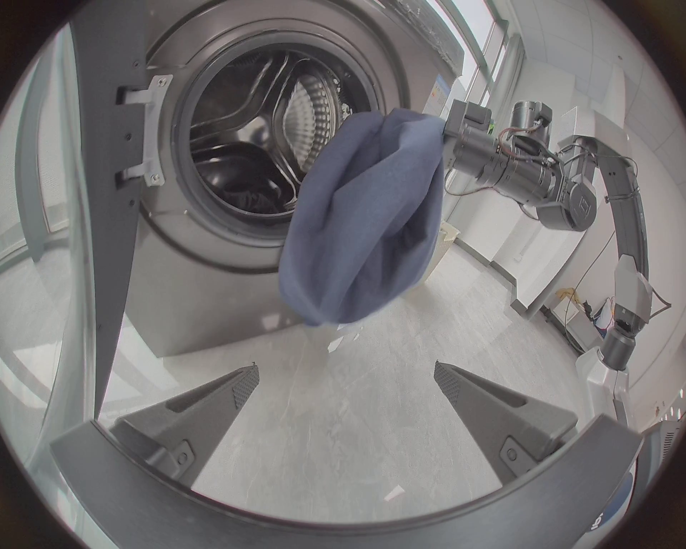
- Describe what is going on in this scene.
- A robot arm is holding up a piece of cloth in front of a front-loading washing machine with its door open. Two gripper fingers are visible near the bottom of the view, above a pale, shiny floor.
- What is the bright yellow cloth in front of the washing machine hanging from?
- The cloth is blue, and a robot arm holds it.
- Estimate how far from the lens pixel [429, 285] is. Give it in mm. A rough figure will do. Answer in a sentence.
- That's 1037 mm.
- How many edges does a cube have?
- Twelve edges
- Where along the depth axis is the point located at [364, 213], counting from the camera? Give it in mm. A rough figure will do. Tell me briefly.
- Close to 149 mm.
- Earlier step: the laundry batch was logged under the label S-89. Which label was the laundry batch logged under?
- S-89
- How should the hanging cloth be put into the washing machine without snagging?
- Gather up its loose edges and push it fully inside the drum before letting go.
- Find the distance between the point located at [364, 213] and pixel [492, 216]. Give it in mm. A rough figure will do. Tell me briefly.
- About 2482 mm apart.
